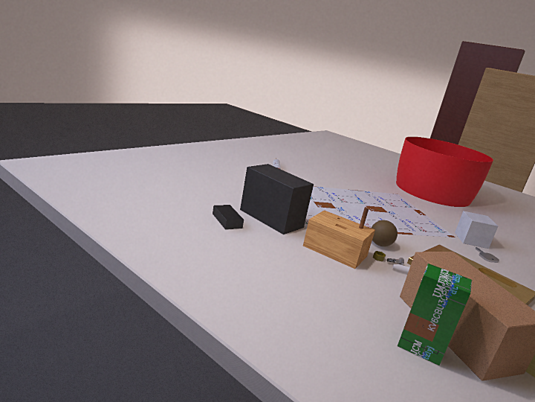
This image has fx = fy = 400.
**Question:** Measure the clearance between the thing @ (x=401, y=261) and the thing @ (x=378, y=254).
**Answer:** around 0.4 centimetres

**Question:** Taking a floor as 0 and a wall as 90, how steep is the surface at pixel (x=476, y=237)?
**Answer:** around 90°

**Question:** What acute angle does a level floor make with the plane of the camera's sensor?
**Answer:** around 69°

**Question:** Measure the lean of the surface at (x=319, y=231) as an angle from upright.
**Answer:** around 0°

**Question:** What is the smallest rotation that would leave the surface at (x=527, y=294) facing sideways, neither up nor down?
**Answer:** around 89°

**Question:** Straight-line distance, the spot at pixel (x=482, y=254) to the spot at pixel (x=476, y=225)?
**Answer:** around 5.5 centimetres

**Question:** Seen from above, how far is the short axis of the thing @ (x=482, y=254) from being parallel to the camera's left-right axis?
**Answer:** around 16°

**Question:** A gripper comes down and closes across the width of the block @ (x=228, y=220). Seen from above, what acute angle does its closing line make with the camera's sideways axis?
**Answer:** around 32°

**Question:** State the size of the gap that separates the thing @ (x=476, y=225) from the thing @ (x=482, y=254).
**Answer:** around 1.0 centimetres

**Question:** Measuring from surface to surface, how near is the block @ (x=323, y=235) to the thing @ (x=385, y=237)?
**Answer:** around 3.6 centimetres

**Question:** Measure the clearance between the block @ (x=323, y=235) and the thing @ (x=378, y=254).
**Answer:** around 0.8 centimetres

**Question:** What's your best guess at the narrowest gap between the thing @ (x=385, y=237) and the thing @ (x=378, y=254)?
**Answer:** around 2.3 centimetres

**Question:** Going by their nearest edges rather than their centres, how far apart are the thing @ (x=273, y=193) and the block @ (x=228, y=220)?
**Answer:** around 2.7 centimetres

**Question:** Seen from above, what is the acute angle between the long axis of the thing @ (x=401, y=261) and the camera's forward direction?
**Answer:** around 80°

